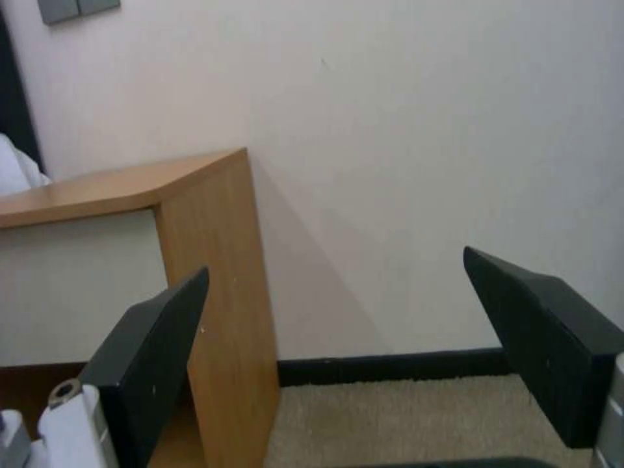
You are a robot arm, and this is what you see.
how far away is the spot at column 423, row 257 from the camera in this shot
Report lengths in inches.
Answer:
Approx. 26.3in
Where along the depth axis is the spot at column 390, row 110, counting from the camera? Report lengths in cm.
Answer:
Approx. 60.8cm
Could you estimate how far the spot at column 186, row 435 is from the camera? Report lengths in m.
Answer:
Approx. 0.586m
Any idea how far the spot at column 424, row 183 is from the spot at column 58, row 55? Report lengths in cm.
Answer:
Approx. 78.6cm
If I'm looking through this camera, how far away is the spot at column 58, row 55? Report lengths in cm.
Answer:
Approx. 65.7cm
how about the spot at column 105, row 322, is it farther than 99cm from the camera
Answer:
No
